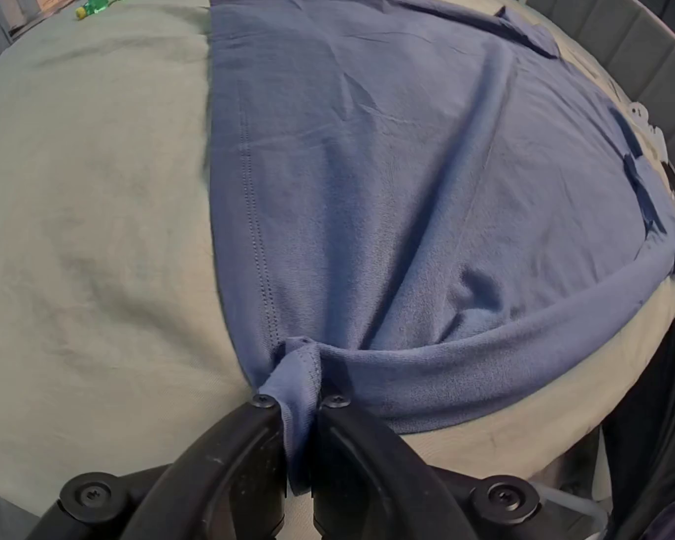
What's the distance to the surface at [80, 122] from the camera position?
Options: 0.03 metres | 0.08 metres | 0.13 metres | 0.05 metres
0.13 metres
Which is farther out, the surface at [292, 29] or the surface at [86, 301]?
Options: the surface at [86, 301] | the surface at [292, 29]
the surface at [292, 29]
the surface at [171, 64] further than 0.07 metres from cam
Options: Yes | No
Yes
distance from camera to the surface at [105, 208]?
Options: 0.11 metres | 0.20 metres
0.11 metres
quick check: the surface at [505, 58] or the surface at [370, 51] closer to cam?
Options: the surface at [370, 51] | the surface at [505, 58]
the surface at [370, 51]
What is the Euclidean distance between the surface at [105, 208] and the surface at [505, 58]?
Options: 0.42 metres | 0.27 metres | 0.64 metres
0.42 metres
